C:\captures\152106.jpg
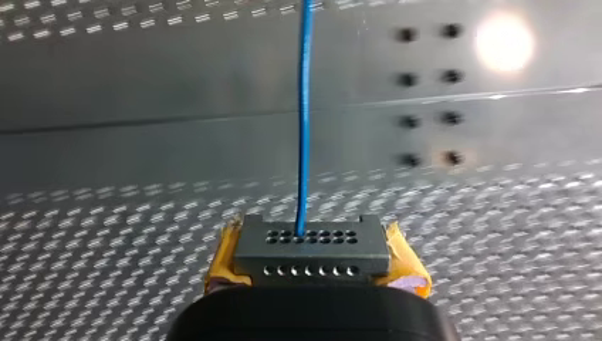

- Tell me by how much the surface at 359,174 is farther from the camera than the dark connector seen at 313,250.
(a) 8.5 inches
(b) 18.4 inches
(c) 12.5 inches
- a
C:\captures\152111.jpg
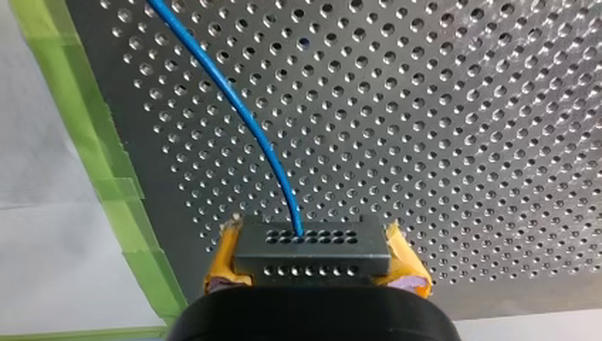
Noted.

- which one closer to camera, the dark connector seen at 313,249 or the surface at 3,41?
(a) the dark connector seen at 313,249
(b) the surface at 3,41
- a
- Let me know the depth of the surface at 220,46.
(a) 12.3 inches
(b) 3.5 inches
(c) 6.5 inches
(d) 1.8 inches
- a
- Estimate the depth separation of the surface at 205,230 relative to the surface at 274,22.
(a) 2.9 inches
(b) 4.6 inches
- b
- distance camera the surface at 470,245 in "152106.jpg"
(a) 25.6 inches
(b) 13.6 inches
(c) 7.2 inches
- b
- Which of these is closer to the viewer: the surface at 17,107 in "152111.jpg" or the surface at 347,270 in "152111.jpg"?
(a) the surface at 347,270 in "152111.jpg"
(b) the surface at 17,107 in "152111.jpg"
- a
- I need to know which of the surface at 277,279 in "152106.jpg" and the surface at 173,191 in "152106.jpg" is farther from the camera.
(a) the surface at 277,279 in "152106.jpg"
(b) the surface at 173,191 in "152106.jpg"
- b
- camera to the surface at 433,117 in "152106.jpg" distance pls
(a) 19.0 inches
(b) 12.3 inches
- b
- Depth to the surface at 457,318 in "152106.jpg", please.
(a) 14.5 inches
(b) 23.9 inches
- a
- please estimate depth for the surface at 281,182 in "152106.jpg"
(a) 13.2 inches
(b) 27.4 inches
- a
